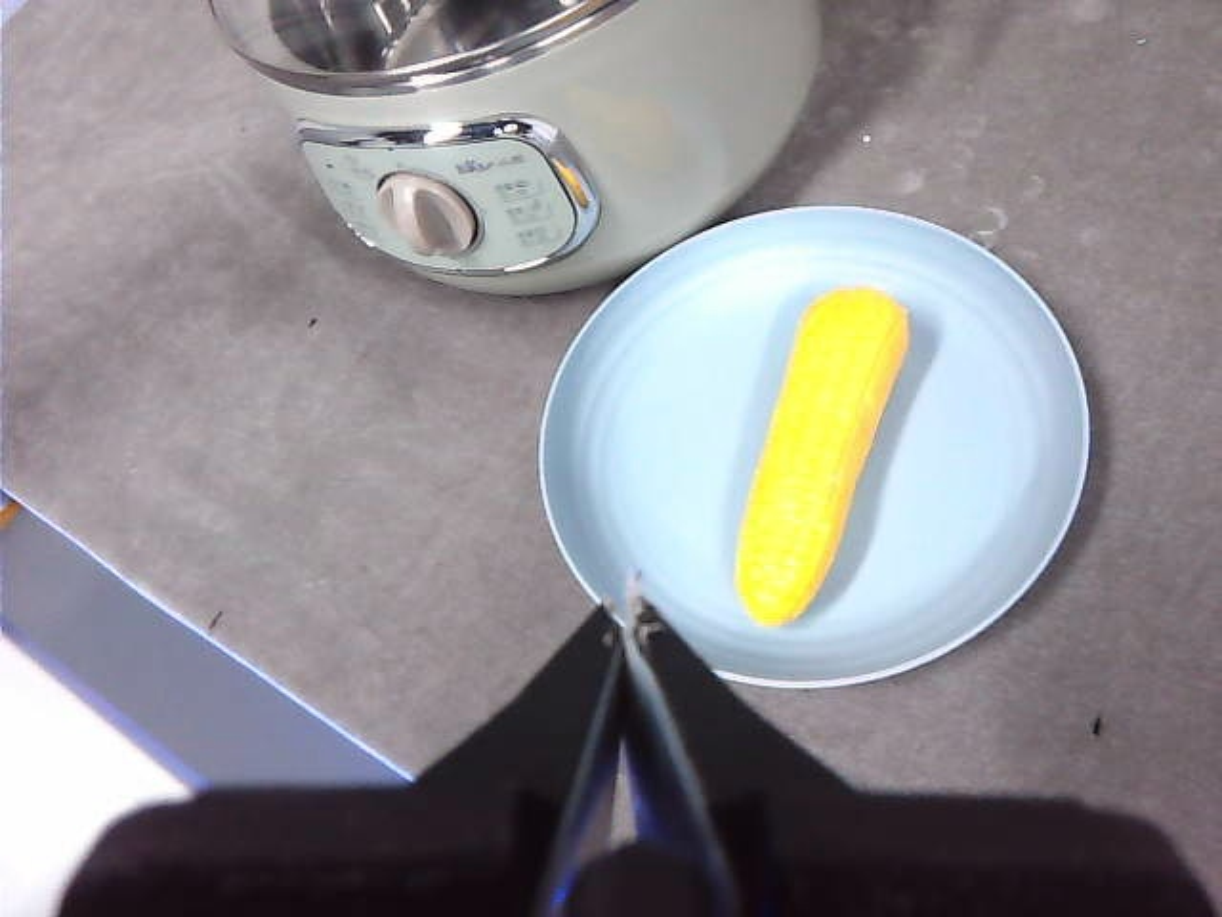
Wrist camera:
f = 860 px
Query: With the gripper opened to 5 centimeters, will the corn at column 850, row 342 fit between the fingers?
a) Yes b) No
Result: a
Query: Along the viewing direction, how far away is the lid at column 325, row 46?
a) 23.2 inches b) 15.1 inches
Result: b
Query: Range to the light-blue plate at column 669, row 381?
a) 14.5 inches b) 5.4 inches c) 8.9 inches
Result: a
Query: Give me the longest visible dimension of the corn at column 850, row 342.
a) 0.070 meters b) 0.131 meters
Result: b
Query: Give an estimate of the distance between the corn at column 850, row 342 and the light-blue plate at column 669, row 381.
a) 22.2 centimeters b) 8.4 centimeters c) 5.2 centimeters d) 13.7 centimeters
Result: b
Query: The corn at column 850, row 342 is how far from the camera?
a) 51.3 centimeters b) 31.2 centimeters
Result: b
